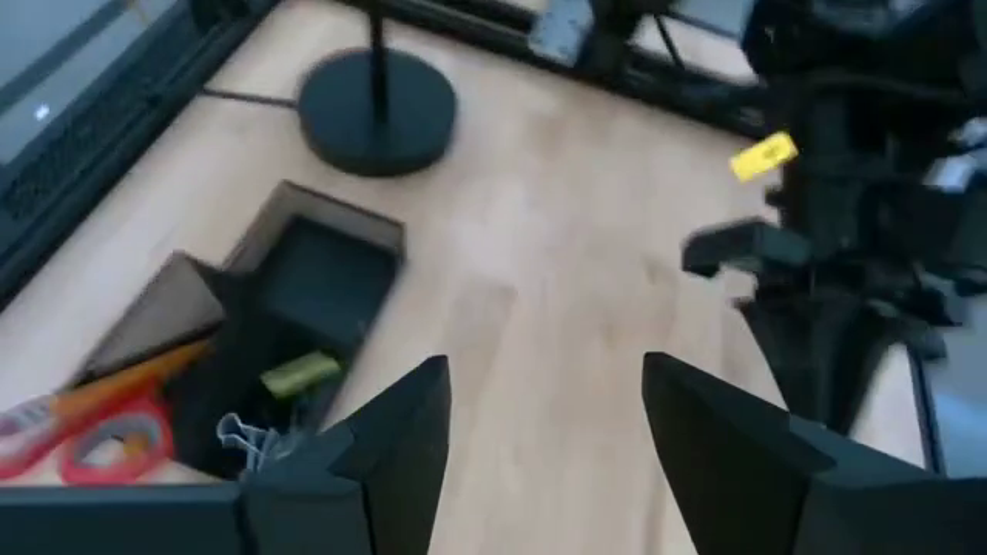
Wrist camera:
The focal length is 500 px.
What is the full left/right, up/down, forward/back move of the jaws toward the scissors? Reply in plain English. You'd move 19 cm to the left, 7 cm down and 9 cm forward.
